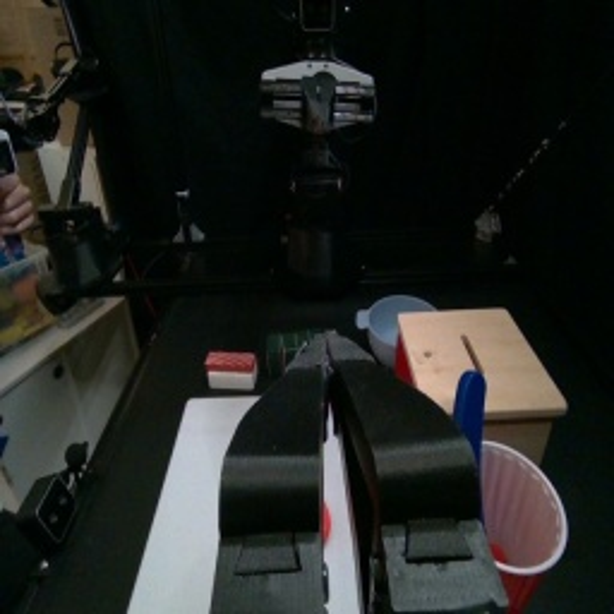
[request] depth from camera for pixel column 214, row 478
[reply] 18.5 in
